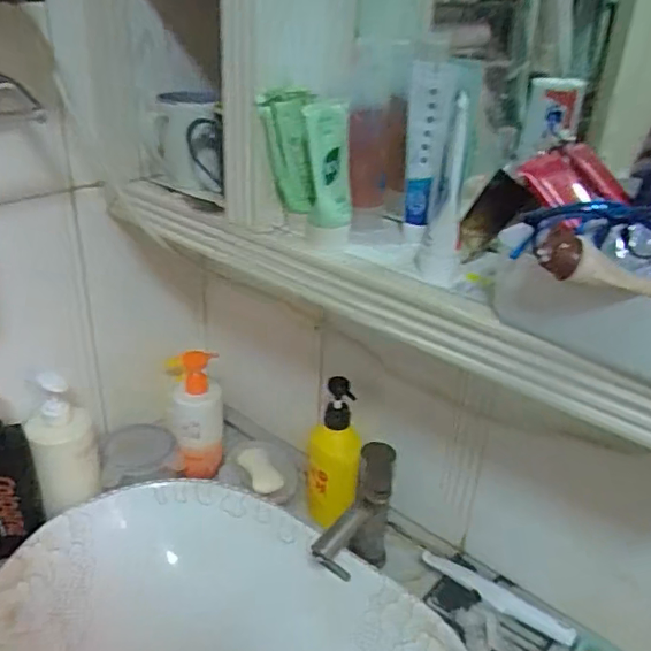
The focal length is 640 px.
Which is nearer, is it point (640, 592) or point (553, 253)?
point (553, 253)

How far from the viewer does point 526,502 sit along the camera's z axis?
74.1 centimetres

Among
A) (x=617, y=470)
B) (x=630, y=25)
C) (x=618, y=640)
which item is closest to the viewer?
(x=617, y=470)

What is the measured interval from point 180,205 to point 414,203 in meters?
0.266

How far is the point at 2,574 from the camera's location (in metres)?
0.757

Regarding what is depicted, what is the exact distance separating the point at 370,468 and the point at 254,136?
408mm

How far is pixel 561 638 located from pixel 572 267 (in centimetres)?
53.4

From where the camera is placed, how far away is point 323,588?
30.85 inches

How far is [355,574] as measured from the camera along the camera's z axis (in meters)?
0.787

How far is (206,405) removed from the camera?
0.959 metres

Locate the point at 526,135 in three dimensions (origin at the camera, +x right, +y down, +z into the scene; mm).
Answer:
(204, -194, 653)

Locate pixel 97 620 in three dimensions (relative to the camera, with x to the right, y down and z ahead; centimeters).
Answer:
(-27.1, 35.0, 76.0)

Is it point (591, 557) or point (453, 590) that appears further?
point (453, 590)

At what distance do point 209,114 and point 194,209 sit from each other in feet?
0.338

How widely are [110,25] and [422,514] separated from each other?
699mm

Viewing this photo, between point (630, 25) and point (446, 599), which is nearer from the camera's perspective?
point (446, 599)

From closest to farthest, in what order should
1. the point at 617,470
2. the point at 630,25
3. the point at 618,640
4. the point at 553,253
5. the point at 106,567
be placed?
the point at 553,253, the point at 617,470, the point at 618,640, the point at 106,567, the point at 630,25

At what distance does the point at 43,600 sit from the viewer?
29.79 inches

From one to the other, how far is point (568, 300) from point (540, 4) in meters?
1.410

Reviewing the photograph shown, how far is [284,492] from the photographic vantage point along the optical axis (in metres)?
0.894

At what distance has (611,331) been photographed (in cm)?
43.2

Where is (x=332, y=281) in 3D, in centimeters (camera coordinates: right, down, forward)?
(0.7, -4.2, 60.8)

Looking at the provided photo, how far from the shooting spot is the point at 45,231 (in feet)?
2.556
